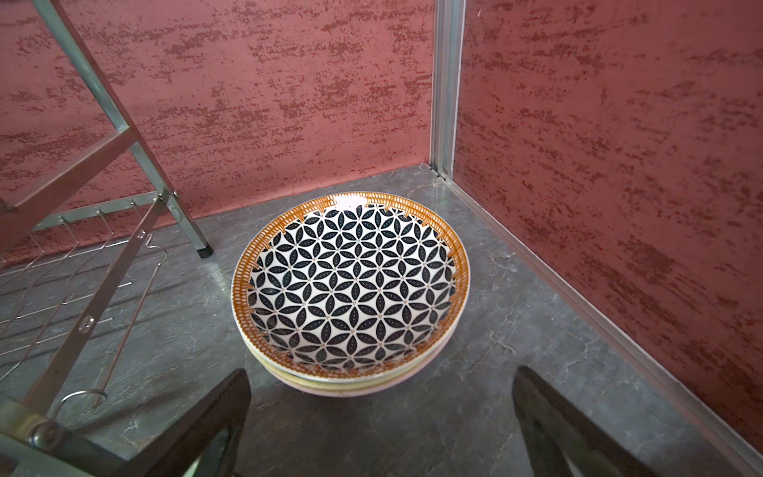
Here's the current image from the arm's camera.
Input: Using the camera on my hand, how far up or down is the pink plate located at (351, 393) from where I point?
Output: Down 0.077 metres.
Input: Distance the end effector must still advance to come level with the yellow plate located at (291, 369)?
Output: 0.052 metres.
Input: Relative to the gripper, how far over to the left or right is the black-and-white geometric plate located at (351, 284)?
Output: Left 0.022 metres.
Input: Give the lateral move that would center the gripper on the pink plate located at (351, 393).
Output: Left 0.015 metres.
Input: Forward gap along the gripper's pointing direction between gripper tips and the pink plate located at (351, 393)?
Output: 0.049 metres.
Input: What is the remaining forward travel for the fingers to reach the black-and-white geometric plate located at (351, 284)?
Output: 0.147 metres.
Input: Which way is the yellow plate located at (291, 369), left or right of the gripper jaws?
Output: Left.
